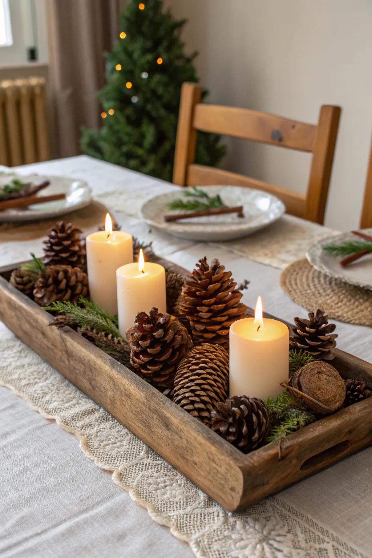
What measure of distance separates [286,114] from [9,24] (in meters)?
1.49

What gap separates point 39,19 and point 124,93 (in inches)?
28.5

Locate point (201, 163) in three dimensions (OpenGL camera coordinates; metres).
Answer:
(0.07, 0.54, -2.75)

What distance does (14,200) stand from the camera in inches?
50.6

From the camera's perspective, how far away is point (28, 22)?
306 centimetres

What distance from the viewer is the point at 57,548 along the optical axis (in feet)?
1.62

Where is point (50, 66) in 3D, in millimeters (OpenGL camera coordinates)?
(-725, 1138, -3145)

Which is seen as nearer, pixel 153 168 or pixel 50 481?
pixel 50 481

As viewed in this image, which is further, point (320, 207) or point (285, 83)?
point (285, 83)

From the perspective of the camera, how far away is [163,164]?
2.85 meters

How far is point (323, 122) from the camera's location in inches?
53.8

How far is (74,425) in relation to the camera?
640 mm

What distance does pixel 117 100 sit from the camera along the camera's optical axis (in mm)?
2768

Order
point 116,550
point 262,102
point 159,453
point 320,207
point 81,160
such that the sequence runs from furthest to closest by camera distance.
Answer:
point 262,102 → point 81,160 → point 320,207 → point 159,453 → point 116,550

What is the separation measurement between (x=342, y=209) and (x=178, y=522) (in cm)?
239

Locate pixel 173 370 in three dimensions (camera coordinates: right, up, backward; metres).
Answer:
(-0.01, -0.10, -0.62)

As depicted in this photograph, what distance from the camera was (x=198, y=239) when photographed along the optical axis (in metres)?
1.16

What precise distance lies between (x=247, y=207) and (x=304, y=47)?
166cm

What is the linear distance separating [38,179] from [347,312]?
898 millimetres

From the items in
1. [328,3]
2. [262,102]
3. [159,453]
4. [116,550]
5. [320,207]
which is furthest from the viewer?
[262,102]

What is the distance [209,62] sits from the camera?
3.18 m

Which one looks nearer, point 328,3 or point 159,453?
point 159,453

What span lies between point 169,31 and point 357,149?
1.01m
